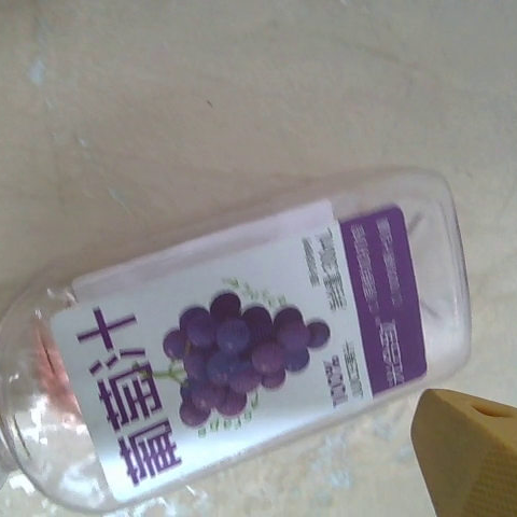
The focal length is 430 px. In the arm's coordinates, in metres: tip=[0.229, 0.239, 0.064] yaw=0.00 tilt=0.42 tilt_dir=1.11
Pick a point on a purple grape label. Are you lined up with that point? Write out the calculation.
Purple grape label: pixel (235, 365)
Going straight down, the gripper lands at: (192, 384)
Gap right in the picture ≈ 0.012 m
Gap up in the picture ≈ 0.004 m
Picture right, in the arm's axes = (cos(yaw), sin(yaw)) = (cos(0.00), sin(0.00)) = (1.000, 0.000)
Picture up, in the arm's axes = (-sin(yaw), cos(yaw)) = (0.000, 1.000)
Move = gap right · picture right + gap up · picture up = 0.012 · (1.000, 0.000) + 0.004 · (0.000, 1.000) = (0.012, 0.004) m
New position = tip + move = (0.229, 0.239) + (0.012, 0.004) = (0.241, 0.243) m
Distance to move = √(0.012² + 0.004²) = 0.013 m
Lined up (within 0.02 m)? 0.013 < 0.02, so yes
